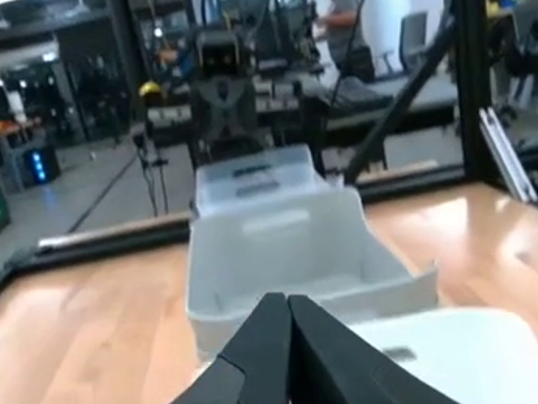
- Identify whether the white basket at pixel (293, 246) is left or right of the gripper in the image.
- right
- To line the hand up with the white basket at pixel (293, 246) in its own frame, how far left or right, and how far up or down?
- right 1.5 inches, down 4.1 inches
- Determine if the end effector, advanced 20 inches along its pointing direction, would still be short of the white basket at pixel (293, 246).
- no
